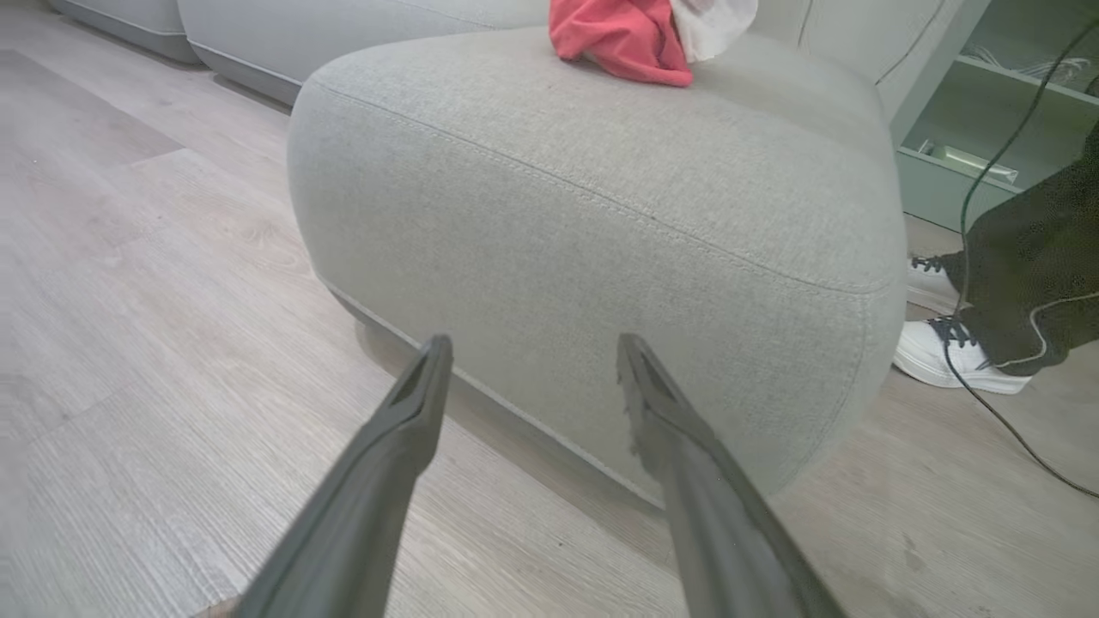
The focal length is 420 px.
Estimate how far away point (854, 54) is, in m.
1.22
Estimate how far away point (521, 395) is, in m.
0.37
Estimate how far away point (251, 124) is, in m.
1.06
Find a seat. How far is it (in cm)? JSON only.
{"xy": [601, 214], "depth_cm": 26.8}
